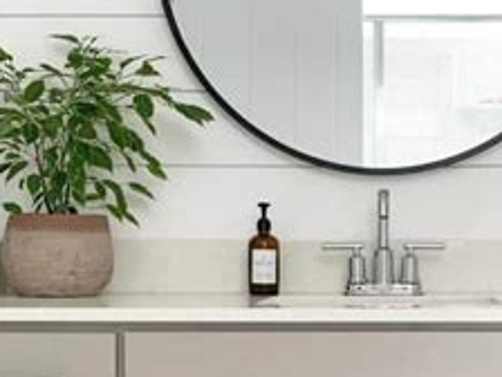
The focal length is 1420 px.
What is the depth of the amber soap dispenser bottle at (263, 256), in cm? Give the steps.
Opposite edges: (264, 201), (263, 298)
Physical span ≈ 19.0 cm
Span in pixels = √((264 - 263)² + (298 - 201)²) = 97 px
Distance from the camera = focal length × physical span / span in pixels = 1420 × 19.0 / 97 = 278.1 cm
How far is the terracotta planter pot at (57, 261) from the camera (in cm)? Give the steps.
Opposite edges: (0, 255), (114, 255)
Physical span ≈ 20.6 cm
Span in pixels = 114 - 0 = 114 px
Distance from the camera = focal length × physical span / span in pixels = 1420 × 20.6 / 114 = 256.6 cm
